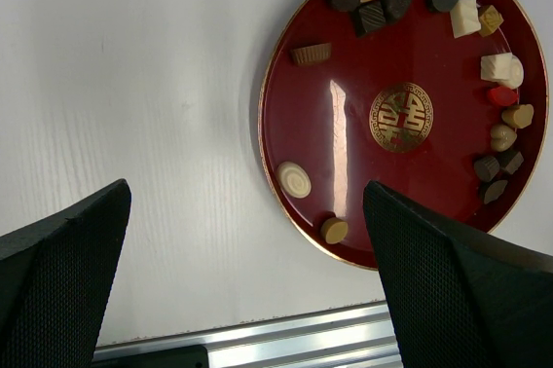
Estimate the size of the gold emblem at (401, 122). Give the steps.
Physical size ≈ 6.7 cm
Edges: (401, 85), (401, 152)
Size in pixels = 152 - 85 = 67 px
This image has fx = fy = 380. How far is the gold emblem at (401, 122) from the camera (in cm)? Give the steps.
Distance from the camera = focal length * physical size / size in pixels = 380 * 6.7 / 67 = 38.0 cm
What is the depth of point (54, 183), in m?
0.325
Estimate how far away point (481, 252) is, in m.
0.079
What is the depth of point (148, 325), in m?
0.358
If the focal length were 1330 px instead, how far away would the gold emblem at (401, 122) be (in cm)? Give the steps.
Distance from the camera = focal length * physical size / size in pixels = 1330 * 6.7 / 67 = 133.0 cm
